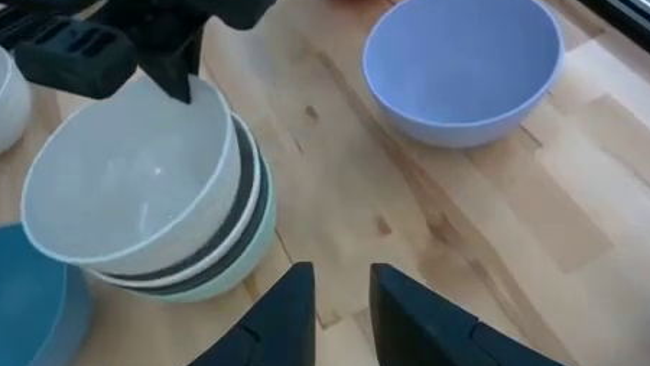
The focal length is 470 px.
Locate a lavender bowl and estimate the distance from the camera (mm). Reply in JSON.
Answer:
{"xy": [462, 61], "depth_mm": 435}

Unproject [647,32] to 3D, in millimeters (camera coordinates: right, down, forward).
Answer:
(277, -129, 415)

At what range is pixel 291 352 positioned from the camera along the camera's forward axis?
0.06 meters

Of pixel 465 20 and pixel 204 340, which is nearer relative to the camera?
pixel 204 340

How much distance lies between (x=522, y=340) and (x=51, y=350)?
1.116 ft

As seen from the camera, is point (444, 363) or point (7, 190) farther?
point (7, 190)

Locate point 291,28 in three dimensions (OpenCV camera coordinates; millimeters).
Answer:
(-39, -174, 537)

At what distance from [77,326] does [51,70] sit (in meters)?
0.22

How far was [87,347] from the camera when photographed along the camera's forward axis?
1.296 ft

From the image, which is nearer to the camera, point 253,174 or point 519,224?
point 253,174

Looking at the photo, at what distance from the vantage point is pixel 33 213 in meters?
0.30

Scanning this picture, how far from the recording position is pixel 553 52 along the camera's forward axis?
357 mm

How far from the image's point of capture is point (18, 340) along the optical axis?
1.313 feet

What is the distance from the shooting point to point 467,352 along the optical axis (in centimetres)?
6.6

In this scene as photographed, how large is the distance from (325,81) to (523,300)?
0.911 ft

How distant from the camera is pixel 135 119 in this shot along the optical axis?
35.1cm

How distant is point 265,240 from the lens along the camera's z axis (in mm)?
371

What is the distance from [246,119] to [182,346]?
0.23 m
